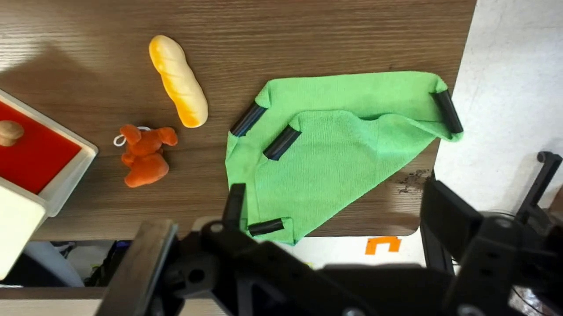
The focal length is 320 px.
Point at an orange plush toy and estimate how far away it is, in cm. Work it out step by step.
Position in the image: (141, 158)
Edge pixels: (148, 130), (151, 183)
Apparent size = √((151 - 148)² + (183 - 130)²) = 53 px
Physical size ≈ 6.2 cm
Depth = focal length · physical size / apparent size = 320 · 6.2 / 53 = 37.4 cm
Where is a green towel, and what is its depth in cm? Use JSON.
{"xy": [364, 116], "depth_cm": 35.5}
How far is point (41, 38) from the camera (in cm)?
33.0
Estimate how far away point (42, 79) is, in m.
0.35
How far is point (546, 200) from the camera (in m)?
1.31
